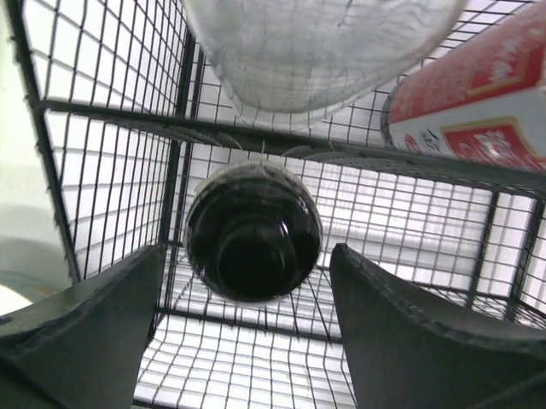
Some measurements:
Q: What's the as-the-crow-flies distance from the black-capped jar seen at (252, 232) to the red-and-white container seen at (500, 94)?
A: Best guess: 9.1cm.
Q: Checking: how far is the red-and-white container seen at (500, 94) from my camera right now?
A: It's about 12.3cm away.
Q: Hey, which is nearer the camera, the surface at (476, 299) or the surface at (512, 137)?
A: The surface at (512, 137) is closer to the camera.
Q: Am I right that the black-capped jar seen at (252, 232) is closer to the camera than the surface at (326, 271), or not? Yes or no?
A: Yes.
